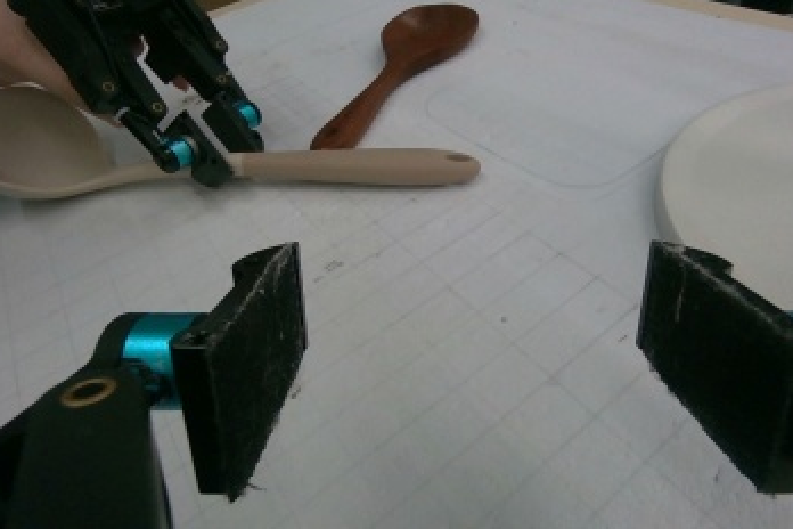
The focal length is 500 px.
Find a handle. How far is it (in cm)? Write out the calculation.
Pixel: (370, 167)
Opposite edges: (233, 167), (479, 167)
Apparent span = 479 - 233 = 246 px
Real span ≈ 13.7 cm
Distance = focal length · real span / apparent span = 500 · 13.7 / 246 = 27.8 cm
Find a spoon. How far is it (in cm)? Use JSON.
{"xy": [429, 33], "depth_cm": 38.5}
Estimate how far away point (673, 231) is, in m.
0.204
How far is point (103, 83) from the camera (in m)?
0.235
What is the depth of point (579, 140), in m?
0.275
